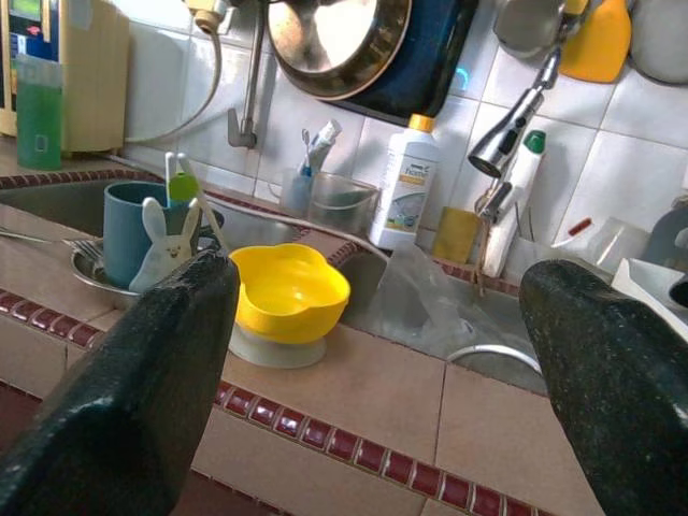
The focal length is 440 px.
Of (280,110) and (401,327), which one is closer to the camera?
(401,327)

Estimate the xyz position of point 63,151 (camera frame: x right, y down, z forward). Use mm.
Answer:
(-499, -183, 768)

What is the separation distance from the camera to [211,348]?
0.266 ft

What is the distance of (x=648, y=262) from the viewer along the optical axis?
67.1cm

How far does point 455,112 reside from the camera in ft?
2.474

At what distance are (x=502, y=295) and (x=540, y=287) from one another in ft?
2.183

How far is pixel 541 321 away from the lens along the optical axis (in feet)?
0.301

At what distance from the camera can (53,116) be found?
2.272 ft

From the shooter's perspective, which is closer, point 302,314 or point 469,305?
point 302,314

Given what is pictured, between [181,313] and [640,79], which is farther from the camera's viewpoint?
[640,79]

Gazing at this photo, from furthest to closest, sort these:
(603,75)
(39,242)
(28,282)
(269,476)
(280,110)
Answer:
(280,110) → (603,75) → (39,242) → (28,282) → (269,476)

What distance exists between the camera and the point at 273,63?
81.3cm

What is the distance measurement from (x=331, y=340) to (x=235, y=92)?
24.26 inches

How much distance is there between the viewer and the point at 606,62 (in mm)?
656

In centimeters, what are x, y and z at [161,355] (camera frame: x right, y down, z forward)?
(-2.6, 1.5, 6.2)

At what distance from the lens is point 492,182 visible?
0.762 metres

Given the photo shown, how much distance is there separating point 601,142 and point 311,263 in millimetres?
561

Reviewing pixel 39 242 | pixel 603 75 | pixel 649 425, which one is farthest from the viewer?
pixel 603 75

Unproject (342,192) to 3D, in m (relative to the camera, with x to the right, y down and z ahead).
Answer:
(-0.003, -0.102, 0.729)

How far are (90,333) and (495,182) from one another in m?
0.651

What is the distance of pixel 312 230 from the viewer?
748 millimetres

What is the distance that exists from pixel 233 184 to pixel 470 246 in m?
0.486

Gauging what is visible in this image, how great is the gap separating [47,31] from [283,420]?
2.582ft
